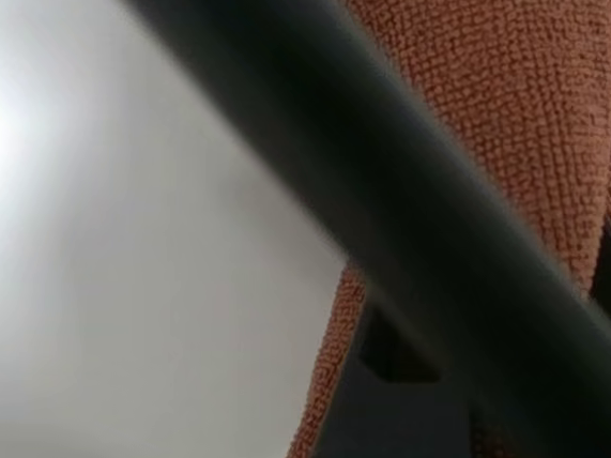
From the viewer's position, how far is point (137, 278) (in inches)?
7.25

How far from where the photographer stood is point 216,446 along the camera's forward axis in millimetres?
178

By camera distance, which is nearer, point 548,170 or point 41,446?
point 548,170

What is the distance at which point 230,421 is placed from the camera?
7.01 inches

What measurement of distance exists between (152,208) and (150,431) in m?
0.055

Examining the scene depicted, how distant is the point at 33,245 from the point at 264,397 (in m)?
0.070

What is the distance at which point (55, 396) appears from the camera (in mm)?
185

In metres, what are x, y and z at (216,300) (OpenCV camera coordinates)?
(-0.021, 0.018, 0.181)

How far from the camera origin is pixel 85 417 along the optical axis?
18.3 cm

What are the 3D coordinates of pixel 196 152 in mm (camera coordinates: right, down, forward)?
(-27, -20, 185)

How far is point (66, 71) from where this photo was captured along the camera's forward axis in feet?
0.628

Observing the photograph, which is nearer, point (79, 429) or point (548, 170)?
point (548, 170)

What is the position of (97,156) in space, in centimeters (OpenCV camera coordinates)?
(-5.2, -1.9, 18.8)

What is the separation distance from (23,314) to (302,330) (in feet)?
0.227

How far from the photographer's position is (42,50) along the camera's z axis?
0.193m

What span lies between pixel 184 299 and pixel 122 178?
1.38 inches

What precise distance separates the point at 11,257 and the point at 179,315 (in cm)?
4.5

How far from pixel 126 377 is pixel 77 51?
85mm

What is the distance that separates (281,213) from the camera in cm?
18.0

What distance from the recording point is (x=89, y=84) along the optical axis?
19.0 centimetres

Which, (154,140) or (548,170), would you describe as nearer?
(548,170)
